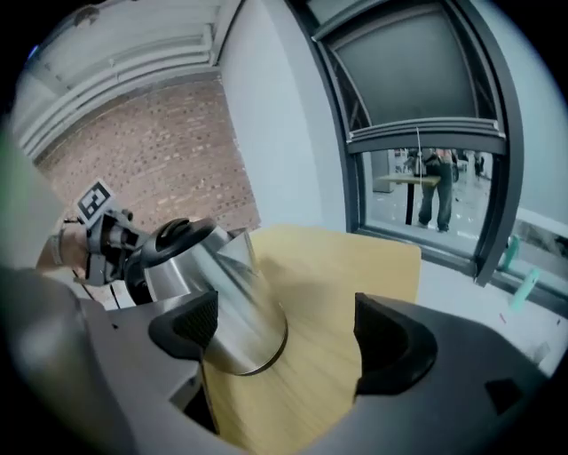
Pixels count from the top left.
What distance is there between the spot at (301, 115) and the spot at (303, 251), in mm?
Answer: 690 mm
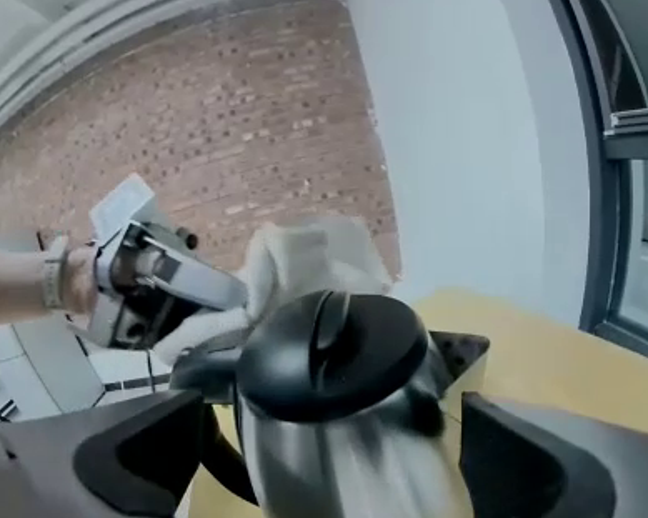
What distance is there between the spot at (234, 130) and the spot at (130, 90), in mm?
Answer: 811 mm
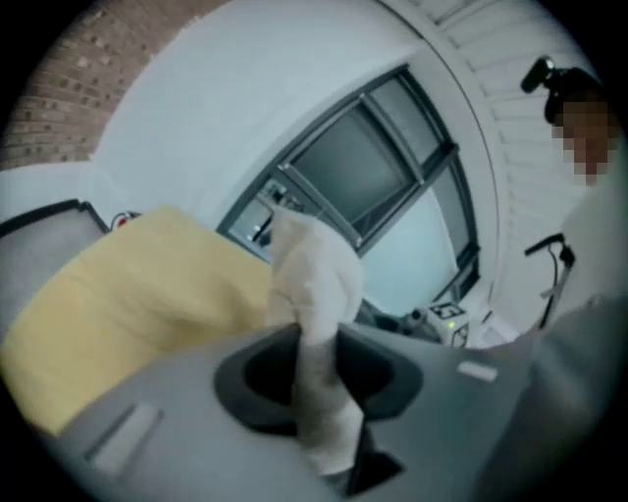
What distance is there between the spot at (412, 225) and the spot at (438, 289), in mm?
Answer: 1282 mm
